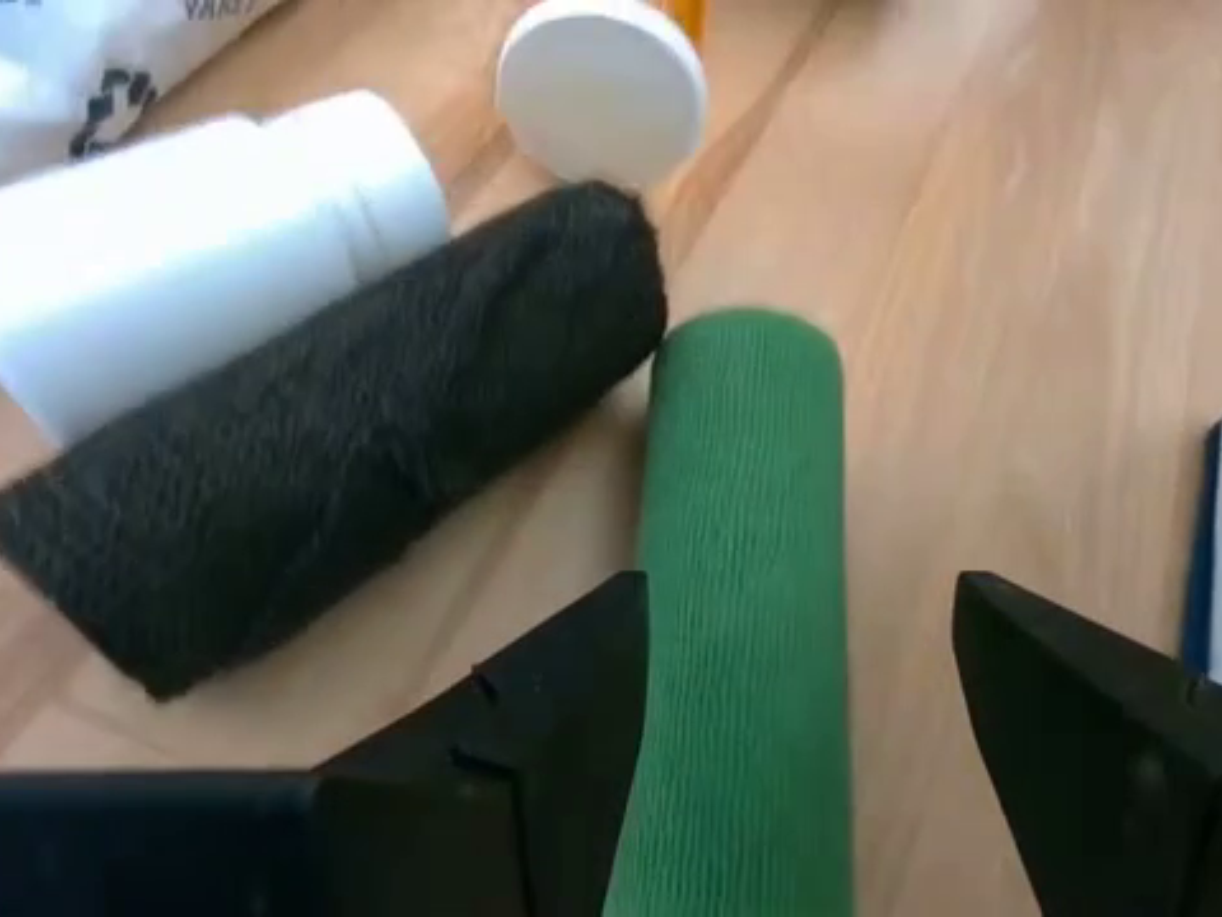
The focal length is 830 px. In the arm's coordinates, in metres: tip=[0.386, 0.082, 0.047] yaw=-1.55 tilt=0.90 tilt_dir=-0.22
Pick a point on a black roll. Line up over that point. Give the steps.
Black roll: pixel (337, 444)
Where the gripper would land: (759, 636)
Gap right in the picture ≈ -0.064 m
Gap up in the picture ≈ 0.022 m
Picture right, in the arm's axes = (cos(yaw), sin(yaw)) = (cos(-1.55), sin(-1.55)) = (0.021, -1.000)
Picture up, in the arm's axes = (-sin(yaw), cos(yaw)) = (1.000, 0.021)
Move = gap right · picture right + gap up · picture up = -0.064 · (0.021, -1.000) + 0.022 · (1.000, 0.021) = (0.021, 0.064) m
Goal = tip + move = (0.386, 0.082) + (0.021, 0.064) = (0.407, 0.146) m
Distance to move = √(0.021² + 0.064²) = 0.067 m
Lined up to begin with (within 0.02 m)? 0.067 ≥ 0.02, so no
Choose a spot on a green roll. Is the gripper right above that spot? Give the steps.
Green roll: pixel (742, 561)
Where the gripper would land: (759, 636)
Gap right in the picture ≈ -0.003 m
Gap up in the picture ≈ 0.012 m
Picture right, in the arm's axes = (cos(yaw), sin(yaw)) = (cos(-1.55), sin(-1.55)) = (0.021, -1.000)
Picture up, in the arm's axes = (-sin(yaw), cos(yaw)) = (1.000, 0.021)
Move = gap right · picture right + gap up · picture up = -0.003 · (0.021, -1.000) + 0.012 · (1.000, 0.021) = (0.012, 0.003) m
Goal = tip + move = (0.386, 0.082) + (0.012, 0.003) = (0.398, 0.085) m
Distance to move = √(0.012² + 0.003²) = 0.012 m
Lined up (within 0.02 m)? 0.012 < 0.02, so yes
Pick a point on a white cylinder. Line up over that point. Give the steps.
White cylinder: pixel (184, 243)
Where the gripper would land: (759, 636)
Gap right in the picture ≈ -0.091 m
Gap up in the picture ≈ 0.051 m
Picture right, in the arm's axes = (cos(yaw), sin(yaw)) = (cos(-1.55), sin(-1.55)) = (0.021, -1.000)
Picture up, in the arm's axes = (-sin(yaw), cos(yaw)) = (1.000, 0.021)
Move = gap right · picture right + gap up · picture up = -0.091 · (0.021, -1.000) + 0.051 · (1.000, 0.021) = (0.049, 0.092) m
Goal = tip + move = (0.386, 0.082) + (0.049, 0.092) = (0.435, 0.174) m
Distance to move = √(0.049² + 0.092²) = 0.104 m
Lined up to begin with (within 0.02 m)? 0.104 ≥ 0.02, so no
